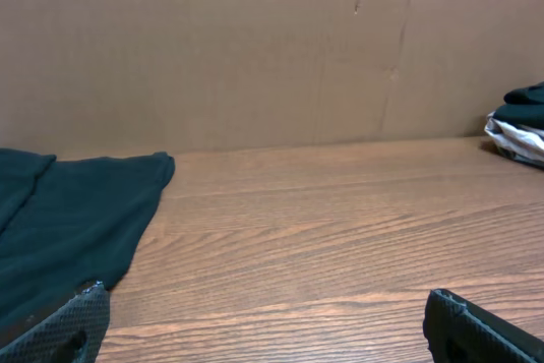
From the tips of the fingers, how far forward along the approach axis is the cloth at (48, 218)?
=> I'd say 26.5 cm.
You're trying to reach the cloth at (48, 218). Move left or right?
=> My answer: left.
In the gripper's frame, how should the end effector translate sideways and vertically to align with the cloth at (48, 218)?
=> Move 26.7 cm to the left and 13.9 cm down.
